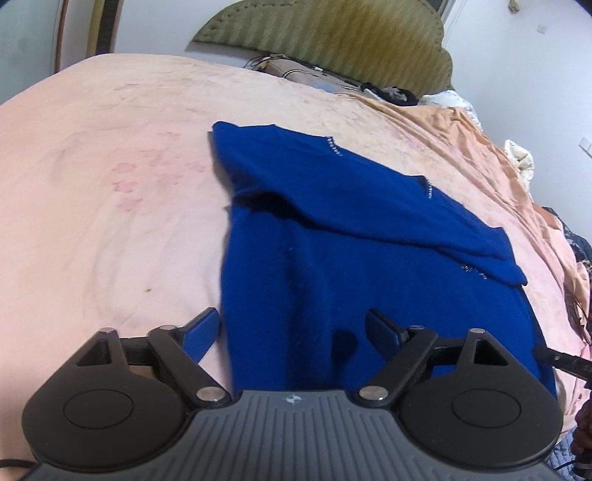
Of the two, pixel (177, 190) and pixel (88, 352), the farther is pixel (177, 190).
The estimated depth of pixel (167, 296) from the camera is 14.7 centimeters.
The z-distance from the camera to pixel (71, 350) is 10.2 centimeters.
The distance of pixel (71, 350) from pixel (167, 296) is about 6.6 centimeters.
